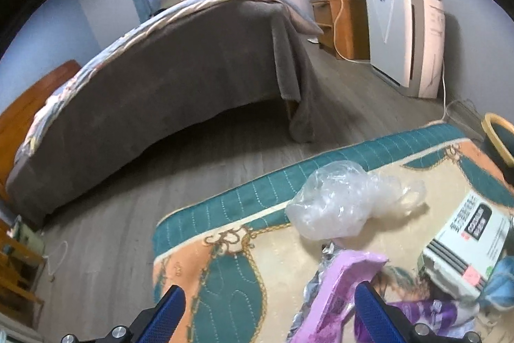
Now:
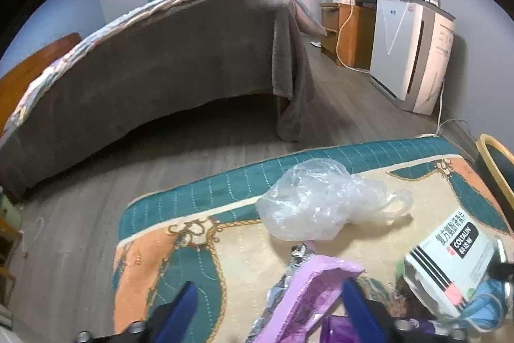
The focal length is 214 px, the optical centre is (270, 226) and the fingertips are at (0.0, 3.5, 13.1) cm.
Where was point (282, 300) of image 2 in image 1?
[318, 294]
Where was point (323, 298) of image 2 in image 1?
[354, 289]
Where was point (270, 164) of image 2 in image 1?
[292, 170]
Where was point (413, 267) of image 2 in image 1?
[431, 259]
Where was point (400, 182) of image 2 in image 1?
[413, 173]
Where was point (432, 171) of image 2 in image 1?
[443, 158]
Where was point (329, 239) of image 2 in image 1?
[355, 234]
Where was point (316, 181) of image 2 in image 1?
[337, 183]
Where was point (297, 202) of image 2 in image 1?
[323, 205]
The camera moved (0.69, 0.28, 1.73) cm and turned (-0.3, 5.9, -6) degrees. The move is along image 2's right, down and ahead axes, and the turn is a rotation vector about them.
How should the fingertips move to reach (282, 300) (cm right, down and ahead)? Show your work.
Same point in image 1: (318, 294)
Lens distortion: small
Without the rotation = (318, 294) rotated by (0.3, -5.9, 6) degrees = (288, 295)
Disparity in x = 288 - 282 = 6 px, too small to triangulate
Depth: about 13.8 cm
Right of the camera: about 0.8 cm
Down from the camera: about 5.0 cm
Offset = (right, down, depth) - fingertips = (0.8, 5.0, 13.8) - (0.0, 3.5, 13.1) = (0.8, 1.5, 0.7) cm
Between the fingers? maybe
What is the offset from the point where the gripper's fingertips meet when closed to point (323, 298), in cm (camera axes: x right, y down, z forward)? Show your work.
Same point in image 1: (354, 289)
Lens distortion: small
Without the rotation = (354, 289) rotated by (0.3, -5.9, 6) degrees = (323, 293)
Disparity in y = 293 - 298 = -5 px, too small to triangulate
Depth: about 14.6 cm
Right of the camera: about 3.9 cm
Down from the camera: about 5.2 cm
Offset = (right, down, depth) - fingertips = (3.9, 5.2, 14.6) - (0.0, 3.5, 13.1) = (3.9, 1.7, 1.5) cm
Between the fingers? no
